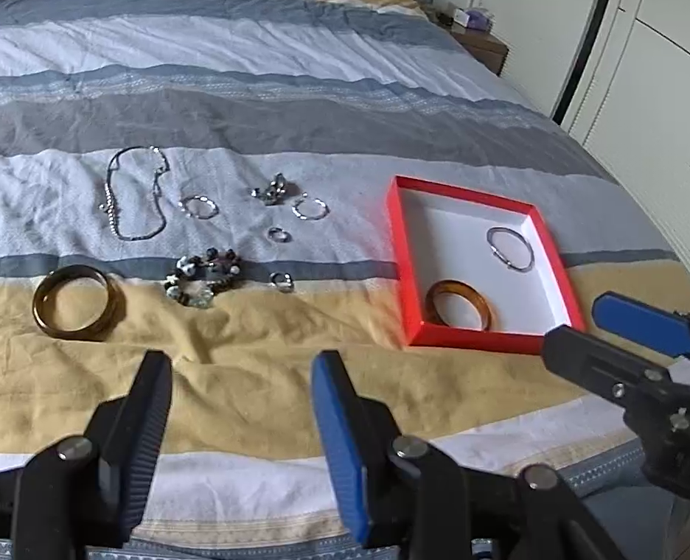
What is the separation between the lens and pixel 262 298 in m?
0.396

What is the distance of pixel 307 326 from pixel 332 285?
59 millimetres

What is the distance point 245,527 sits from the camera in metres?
0.260

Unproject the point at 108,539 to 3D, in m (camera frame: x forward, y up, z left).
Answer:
(0.060, -0.046, 0.037)

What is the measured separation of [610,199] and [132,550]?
858 millimetres

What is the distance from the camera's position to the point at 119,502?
0.212 feet

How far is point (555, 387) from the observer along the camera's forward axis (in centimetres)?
41.5

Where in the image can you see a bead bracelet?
(202, 278)

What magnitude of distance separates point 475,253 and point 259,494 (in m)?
0.366

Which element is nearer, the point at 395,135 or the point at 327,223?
the point at 327,223

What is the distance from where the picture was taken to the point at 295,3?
3.718 feet

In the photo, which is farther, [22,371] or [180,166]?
[180,166]

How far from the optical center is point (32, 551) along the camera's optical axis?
0.047m

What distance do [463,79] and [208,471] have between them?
976mm

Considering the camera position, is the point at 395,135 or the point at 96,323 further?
the point at 395,135

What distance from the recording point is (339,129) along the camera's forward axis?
629 mm

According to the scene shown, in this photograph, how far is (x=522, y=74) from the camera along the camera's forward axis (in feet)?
5.831

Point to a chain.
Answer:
(134, 200)

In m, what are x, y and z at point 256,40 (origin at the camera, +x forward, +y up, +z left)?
(0.828, 0.494, 0.164)
